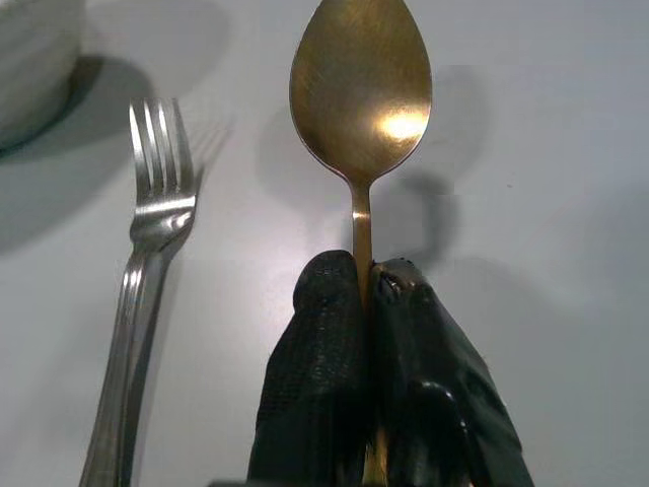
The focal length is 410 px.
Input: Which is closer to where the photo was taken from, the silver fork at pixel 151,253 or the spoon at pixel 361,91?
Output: The spoon.
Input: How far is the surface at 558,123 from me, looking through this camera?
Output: 16.2 cm.
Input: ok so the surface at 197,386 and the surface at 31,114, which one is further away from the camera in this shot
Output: The surface at 31,114.
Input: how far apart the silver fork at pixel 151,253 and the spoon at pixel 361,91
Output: 9.9 cm.
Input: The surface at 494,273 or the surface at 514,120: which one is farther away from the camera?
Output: The surface at 514,120.
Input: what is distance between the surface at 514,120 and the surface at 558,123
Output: 1.6 cm.
